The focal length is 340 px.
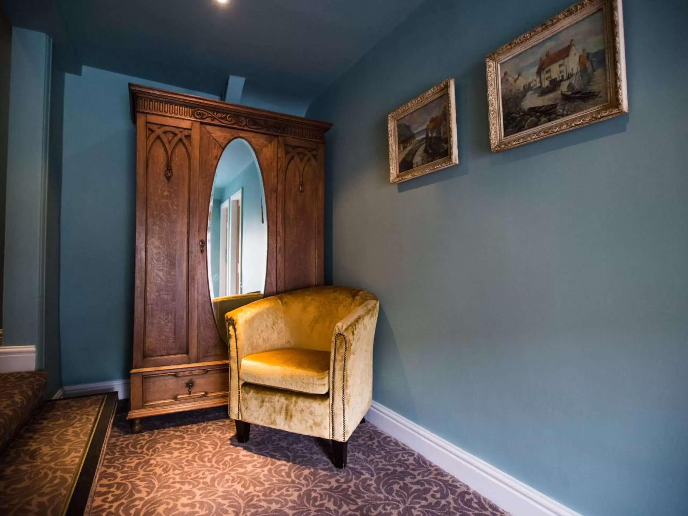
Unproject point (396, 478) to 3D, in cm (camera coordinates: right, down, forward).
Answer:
(26, 111, 171)

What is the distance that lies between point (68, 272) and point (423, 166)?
8.97ft

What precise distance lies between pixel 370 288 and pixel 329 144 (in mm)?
1376

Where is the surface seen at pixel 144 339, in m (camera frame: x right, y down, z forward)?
(-1.28, 0.53, 2.19)

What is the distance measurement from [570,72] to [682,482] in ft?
4.61

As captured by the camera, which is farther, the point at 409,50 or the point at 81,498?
the point at 409,50

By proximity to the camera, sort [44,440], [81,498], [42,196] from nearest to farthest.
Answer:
[81,498] → [44,440] → [42,196]

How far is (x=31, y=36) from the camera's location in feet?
6.94

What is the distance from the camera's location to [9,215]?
6.68ft

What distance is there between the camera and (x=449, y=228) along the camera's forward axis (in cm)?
184

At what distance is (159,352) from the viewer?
2221 millimetres

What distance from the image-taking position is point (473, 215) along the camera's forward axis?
5.60 feet

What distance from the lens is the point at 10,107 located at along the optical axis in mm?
2057

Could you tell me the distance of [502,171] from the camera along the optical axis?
1.58 meters

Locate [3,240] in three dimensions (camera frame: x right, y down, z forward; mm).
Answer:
(-2581, -132, 2583)

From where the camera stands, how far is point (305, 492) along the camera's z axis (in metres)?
1.59

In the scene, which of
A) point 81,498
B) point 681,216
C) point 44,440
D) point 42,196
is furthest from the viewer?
point 42,196

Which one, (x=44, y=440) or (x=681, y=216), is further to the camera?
(x=44, y=440)

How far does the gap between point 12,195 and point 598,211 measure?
3.03 meters

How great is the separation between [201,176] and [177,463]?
1.75 meters

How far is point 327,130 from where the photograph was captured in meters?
2.87

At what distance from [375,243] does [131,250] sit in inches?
79.3

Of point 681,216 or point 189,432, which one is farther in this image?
point 189,432
